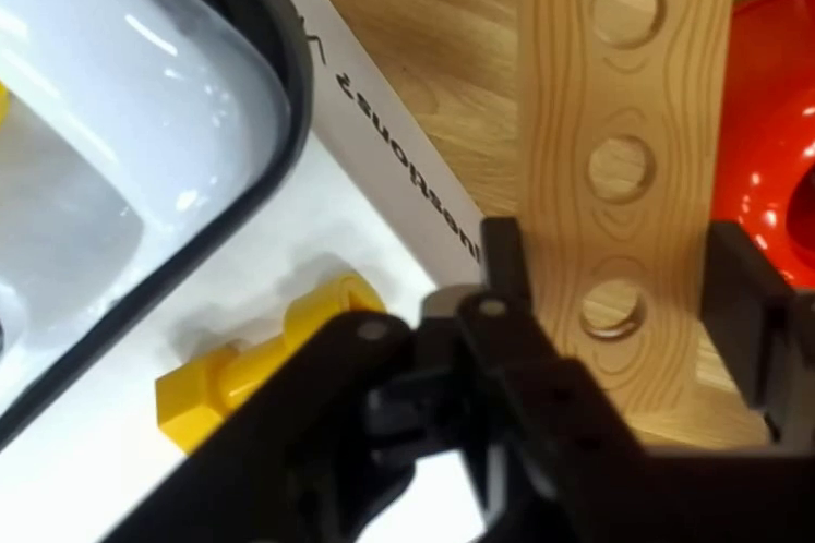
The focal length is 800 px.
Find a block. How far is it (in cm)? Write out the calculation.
Location: (628, 73)
Edge pixels: (520, 146), (716, 146)
Apparent span = 716 - 520 = 196 px
Physical span ≈ 3.9 cm
Distance = focal length · physical span / apparent span = 800 · 3.9 / 196 = 15.9 cm
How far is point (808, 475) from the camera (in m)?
0.09
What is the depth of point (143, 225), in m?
0.17
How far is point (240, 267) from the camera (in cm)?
23.5
